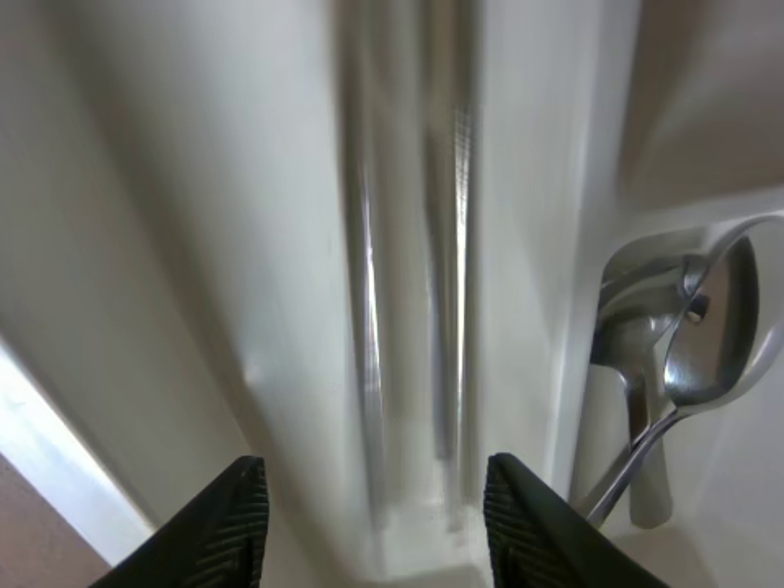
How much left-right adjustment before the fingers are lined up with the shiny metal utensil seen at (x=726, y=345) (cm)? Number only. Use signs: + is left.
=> -11.2
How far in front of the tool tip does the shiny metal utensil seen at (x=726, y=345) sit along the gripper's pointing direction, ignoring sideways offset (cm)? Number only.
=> 7.5
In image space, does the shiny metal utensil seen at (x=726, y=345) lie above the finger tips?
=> yes
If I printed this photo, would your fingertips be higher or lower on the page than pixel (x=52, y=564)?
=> higher
